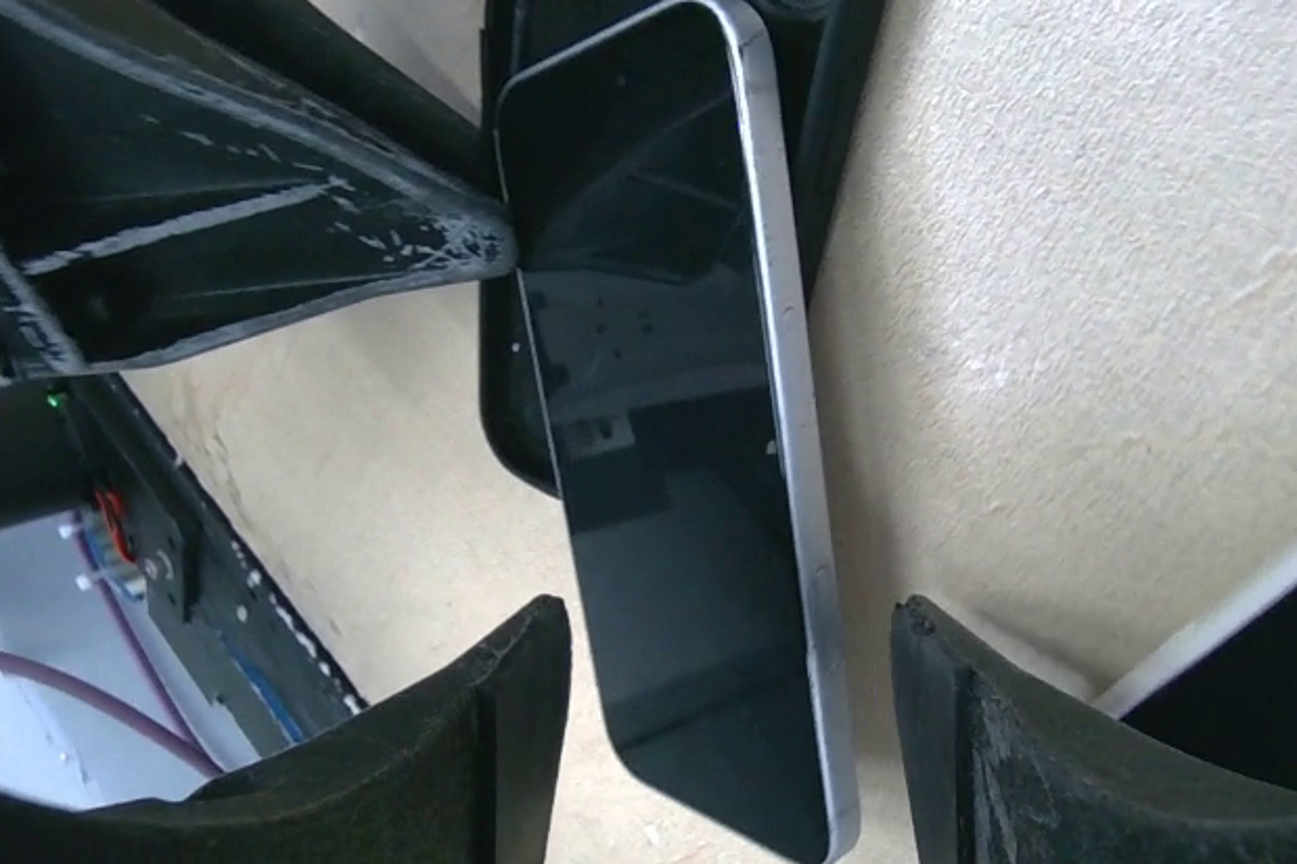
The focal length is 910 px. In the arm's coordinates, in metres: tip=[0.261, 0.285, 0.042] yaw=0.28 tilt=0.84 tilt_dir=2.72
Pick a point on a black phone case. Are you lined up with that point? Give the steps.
Black phone case: at (806, 47)
Where the gripper would land if lowered straight down: (764, 591)
Offset right in the image ≈ -0.004 m
Offset up in the image ≈ 0.084 m
Image right, in the arm's axes = (cos(yaw), sin(yaw)) = (cos(0.28), sin(0.28)) = (0.961, 0.276)
Image up, in the arm's axes = (-sin(yaw), cos(yaw)) = (-0.276, 0.961)
Move = offset right · image right + offset up · image up = -0.004 · (0.961, 0.276) + 0.084 · (-0.276, 0.961) = (-0.027, 0.080) m
Target = tip + move = (0.261, 0.285) + (-0.027, 0.080) = (0.234, 0.365) m
Distance to move = √((-0.027)² + 0.080²) = 0.084 m
Lined up (within 0.02 m)? 0.084 ≥ 0.02, so no
